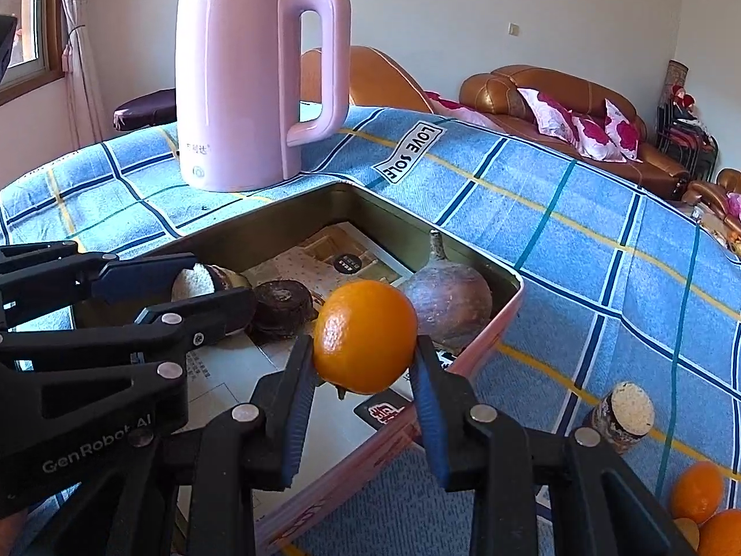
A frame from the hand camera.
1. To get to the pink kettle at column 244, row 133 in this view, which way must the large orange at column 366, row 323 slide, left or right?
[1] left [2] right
[1]
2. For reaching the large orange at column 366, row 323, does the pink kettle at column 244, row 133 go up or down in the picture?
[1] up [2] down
[2]
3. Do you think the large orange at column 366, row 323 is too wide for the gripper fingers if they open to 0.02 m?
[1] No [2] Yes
[2]
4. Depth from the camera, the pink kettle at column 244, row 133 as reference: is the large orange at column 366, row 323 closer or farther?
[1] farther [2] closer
[2]
